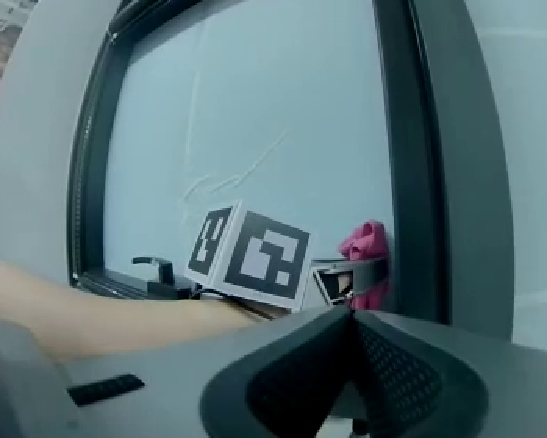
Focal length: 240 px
Work out how far the surface at [482, 13] is from the camera's viewpoint. [centimetres] No need to be exact. Tell me briefly. -> Roughly 19 cm.
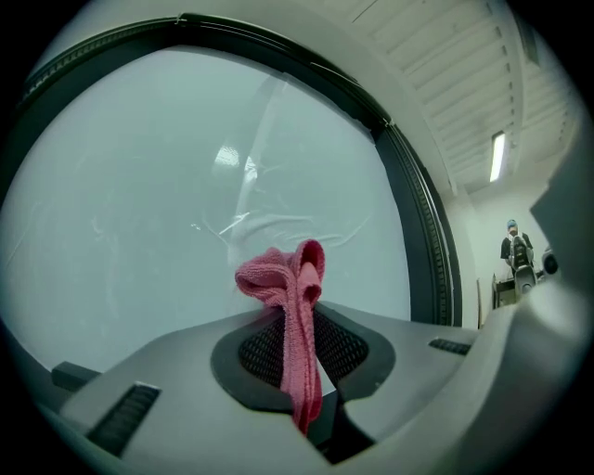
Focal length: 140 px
Work out how far the surface at [338, 144] is from the camera's viewpoint. [centimetres] No need to be exact. Tell me briefly. -> Roughly 28 cm.
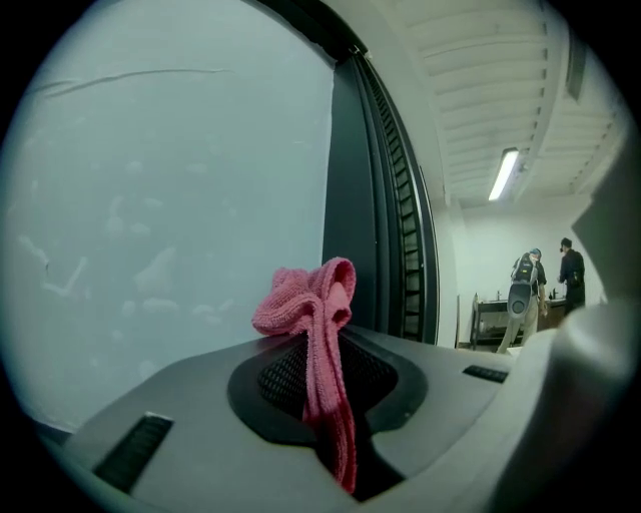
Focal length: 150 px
Work out how far the surface at [243, 191] is from the camera's viewpoint. [centimetres] No need to be exact. Tell me briefly. -> Roughly 10 cm.
